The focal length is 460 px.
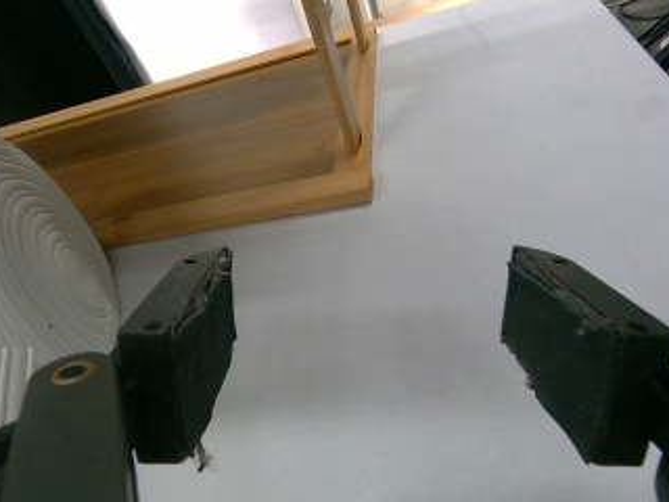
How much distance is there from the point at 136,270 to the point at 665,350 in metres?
0.260

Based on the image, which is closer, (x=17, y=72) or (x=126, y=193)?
(x=126, y=193)

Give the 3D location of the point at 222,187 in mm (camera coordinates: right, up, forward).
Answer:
(-73, 42, 296)

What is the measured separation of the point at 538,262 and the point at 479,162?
0.166 m

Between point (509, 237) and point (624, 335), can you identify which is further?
point (509, 237)

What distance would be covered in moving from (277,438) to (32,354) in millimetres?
96

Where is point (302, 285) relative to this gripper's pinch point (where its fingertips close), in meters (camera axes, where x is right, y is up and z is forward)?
(-0.023, -0.010, 0.109)

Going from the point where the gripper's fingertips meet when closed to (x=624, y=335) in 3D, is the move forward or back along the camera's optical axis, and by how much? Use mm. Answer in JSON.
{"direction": "back", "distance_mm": 47}

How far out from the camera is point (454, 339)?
0.180 m

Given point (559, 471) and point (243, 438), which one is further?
point (243, 438)

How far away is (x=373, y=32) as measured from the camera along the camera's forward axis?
0.385m

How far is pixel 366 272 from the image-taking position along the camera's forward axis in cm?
21.6

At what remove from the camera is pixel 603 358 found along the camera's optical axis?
0.226ft

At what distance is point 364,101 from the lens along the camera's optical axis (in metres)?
0.306

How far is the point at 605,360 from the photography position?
0.225 ft

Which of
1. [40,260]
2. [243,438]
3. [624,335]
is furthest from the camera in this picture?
[40,260]

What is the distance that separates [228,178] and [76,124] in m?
0.260

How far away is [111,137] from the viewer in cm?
40.7

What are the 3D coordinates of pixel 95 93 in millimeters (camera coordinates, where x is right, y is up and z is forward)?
(-842, 556, 1580)

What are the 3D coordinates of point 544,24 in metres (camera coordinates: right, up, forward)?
(0.151, 0.163, 0.325)

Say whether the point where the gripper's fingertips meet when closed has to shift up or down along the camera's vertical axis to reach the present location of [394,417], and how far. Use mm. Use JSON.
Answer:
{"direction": "down", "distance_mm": 54}

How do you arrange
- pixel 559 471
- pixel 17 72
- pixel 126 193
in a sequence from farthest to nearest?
pixel 17 72 > pixel 126 193 > pixel 559 471

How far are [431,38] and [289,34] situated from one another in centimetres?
162.3

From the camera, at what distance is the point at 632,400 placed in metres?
0.068

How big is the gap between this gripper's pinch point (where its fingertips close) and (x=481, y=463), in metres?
0.082

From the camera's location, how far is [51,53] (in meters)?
1.481

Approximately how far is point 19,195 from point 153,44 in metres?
1.829
